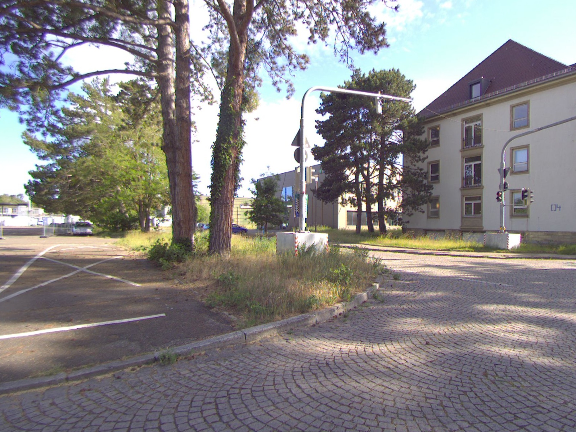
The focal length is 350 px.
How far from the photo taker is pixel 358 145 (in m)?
31.7

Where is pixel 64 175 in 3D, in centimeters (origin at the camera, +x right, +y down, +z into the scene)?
(-2477, -432, 4066)

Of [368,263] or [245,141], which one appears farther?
[245,141]

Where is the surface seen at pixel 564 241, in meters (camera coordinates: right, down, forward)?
(19.62, 1.70, 24.18)

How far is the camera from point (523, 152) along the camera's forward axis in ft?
91.4

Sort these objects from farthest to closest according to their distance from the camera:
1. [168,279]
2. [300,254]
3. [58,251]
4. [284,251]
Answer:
[58,251] > [284,251] > [300,254] > [168,279]

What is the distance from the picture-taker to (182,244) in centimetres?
1111

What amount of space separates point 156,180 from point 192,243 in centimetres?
3087

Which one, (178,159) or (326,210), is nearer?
(178,159)

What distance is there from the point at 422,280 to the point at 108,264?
8784mm

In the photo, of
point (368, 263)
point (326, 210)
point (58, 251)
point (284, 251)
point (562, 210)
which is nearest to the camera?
point (368, 263)

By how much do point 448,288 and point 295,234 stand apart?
5578 mm

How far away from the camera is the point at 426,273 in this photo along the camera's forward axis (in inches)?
404

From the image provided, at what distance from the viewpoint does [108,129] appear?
37742 millimetres

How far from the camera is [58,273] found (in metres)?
9.12

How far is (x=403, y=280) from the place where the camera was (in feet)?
30.4

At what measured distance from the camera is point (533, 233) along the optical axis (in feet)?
88.9

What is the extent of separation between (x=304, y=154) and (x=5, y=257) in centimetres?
1023

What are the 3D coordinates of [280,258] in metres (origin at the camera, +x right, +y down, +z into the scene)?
(-0.21, 1.15, 10.00)

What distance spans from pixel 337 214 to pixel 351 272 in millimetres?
41222

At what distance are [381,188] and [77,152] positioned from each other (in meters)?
32.8

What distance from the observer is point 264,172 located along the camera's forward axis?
42.3 meters
